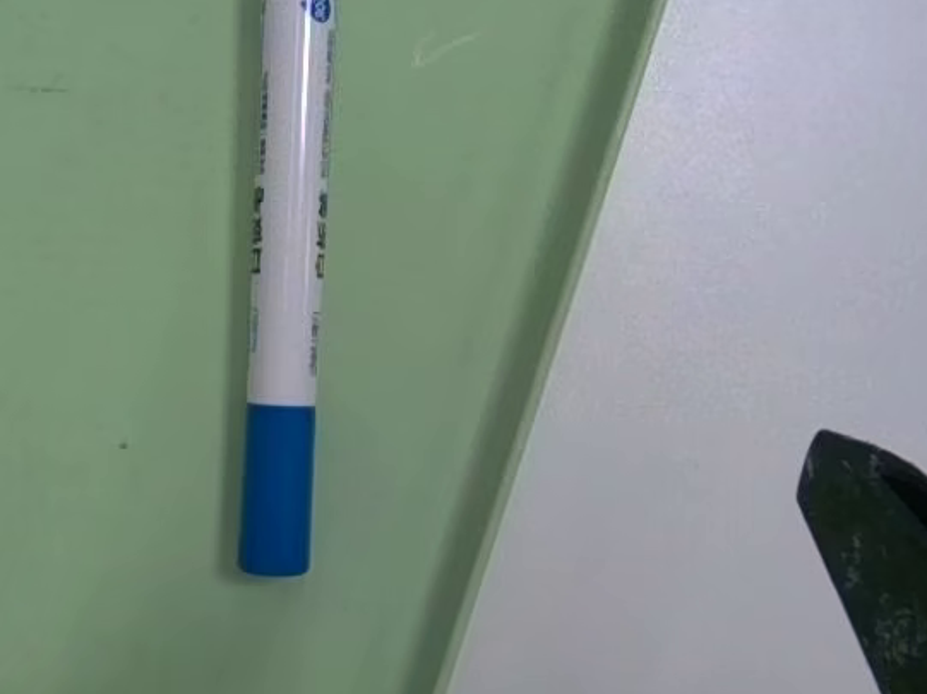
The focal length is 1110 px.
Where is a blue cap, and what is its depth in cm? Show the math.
Pixel: (281, 424)
Opposite edges: (273, 576), (280, 407)
Apparent span = sqrt((280 - 273)^2 + (576 - 407)^2) = 169 px
Actual span ≈ 3.8 cm
Distance from the camera = focal length * actual span / apparent span = 1110 * 3.8 / 169 = 25.0 cm
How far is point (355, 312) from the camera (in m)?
0.255
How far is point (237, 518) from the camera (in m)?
0.259
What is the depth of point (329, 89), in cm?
24.7
